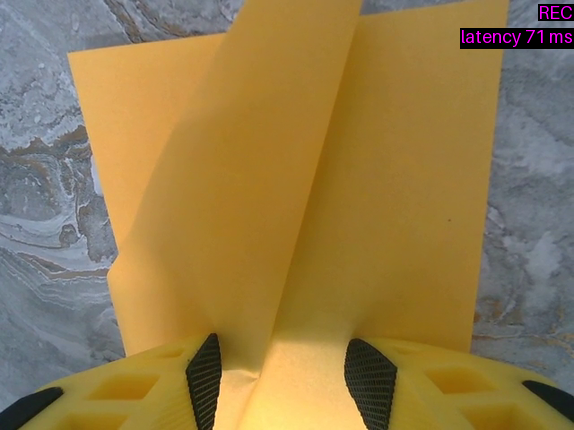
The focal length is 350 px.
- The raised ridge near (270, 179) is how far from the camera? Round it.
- 0.08 meters
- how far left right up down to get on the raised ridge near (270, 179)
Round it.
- Left 0.01 meters / up 0.04 meters
